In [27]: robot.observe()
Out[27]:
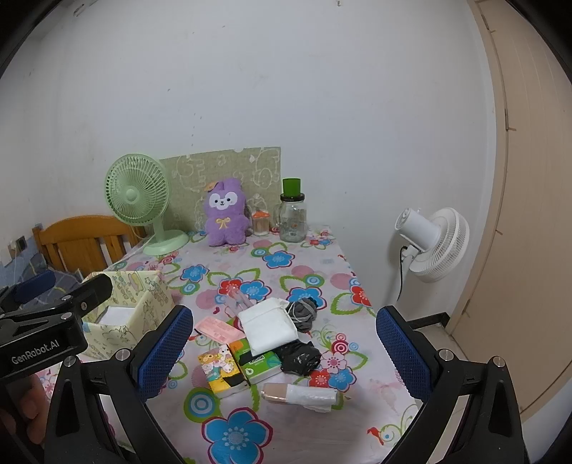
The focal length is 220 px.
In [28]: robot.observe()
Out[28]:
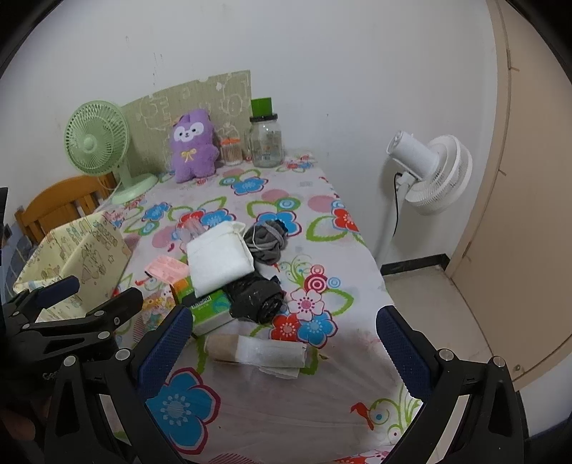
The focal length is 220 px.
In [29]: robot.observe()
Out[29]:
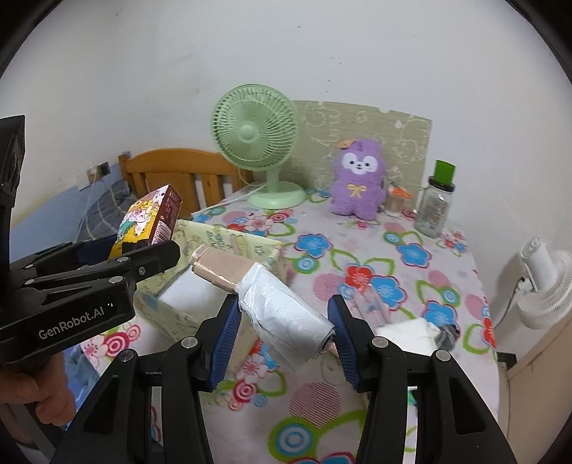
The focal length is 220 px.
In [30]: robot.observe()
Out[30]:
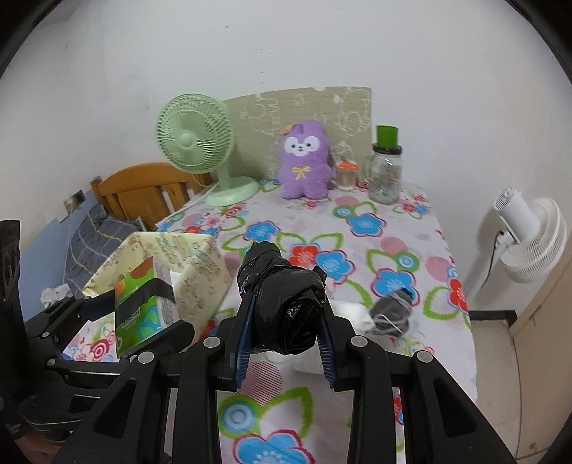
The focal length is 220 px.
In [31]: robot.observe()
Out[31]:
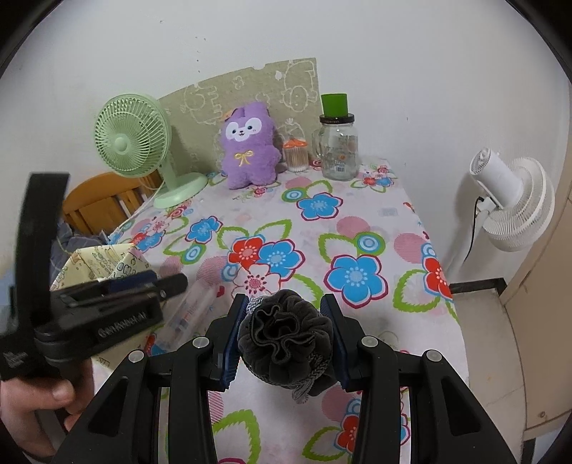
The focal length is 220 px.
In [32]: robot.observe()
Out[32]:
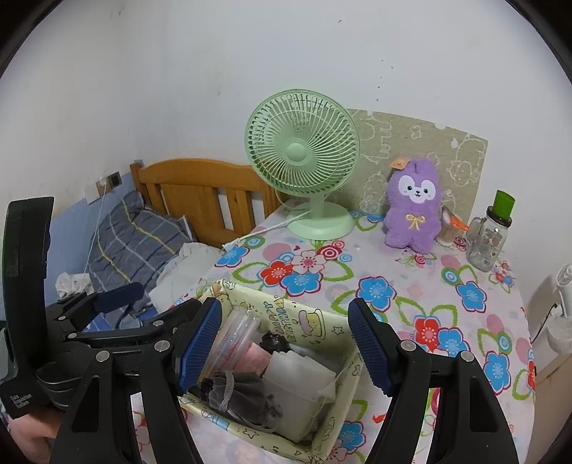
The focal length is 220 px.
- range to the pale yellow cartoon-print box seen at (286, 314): 0.25 m
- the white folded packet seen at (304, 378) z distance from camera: 0.18 m
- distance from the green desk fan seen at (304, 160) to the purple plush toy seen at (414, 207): 0.26 m
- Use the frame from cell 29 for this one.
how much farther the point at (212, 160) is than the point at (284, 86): 0.21 m
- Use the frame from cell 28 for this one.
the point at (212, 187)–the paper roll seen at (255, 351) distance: 0.42 m
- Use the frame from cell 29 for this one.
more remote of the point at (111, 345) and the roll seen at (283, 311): the point at (111, 345)
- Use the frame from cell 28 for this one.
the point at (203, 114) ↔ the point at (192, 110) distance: 0.06 m
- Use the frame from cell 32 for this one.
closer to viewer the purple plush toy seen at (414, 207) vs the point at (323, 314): the point at (323, 314)
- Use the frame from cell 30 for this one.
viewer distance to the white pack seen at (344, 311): 0.23 m
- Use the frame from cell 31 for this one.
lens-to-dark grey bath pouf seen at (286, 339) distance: 0.08 m
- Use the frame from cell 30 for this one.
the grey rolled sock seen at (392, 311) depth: 0.24 m
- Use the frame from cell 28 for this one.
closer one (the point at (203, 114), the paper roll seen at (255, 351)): the paper roll seen at (255, 351)
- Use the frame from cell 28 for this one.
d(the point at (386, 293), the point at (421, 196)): 0.47 m
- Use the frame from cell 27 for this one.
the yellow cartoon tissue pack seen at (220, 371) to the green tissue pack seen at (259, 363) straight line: 0.06 m
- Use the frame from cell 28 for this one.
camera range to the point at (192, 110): 0.54 m
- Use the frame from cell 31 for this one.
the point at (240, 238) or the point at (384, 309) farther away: the point at (240, 238)
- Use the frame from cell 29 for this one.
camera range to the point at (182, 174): 0.86 m
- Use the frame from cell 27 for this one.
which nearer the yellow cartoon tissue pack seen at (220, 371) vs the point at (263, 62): the yellow cartoon tissue pack seen at (220, 371)
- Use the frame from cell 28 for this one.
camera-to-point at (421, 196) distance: 0.55 m
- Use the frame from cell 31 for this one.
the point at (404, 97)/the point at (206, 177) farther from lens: the point at (206, 177)
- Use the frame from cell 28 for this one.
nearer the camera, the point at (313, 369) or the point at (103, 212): the point at (313, 369)
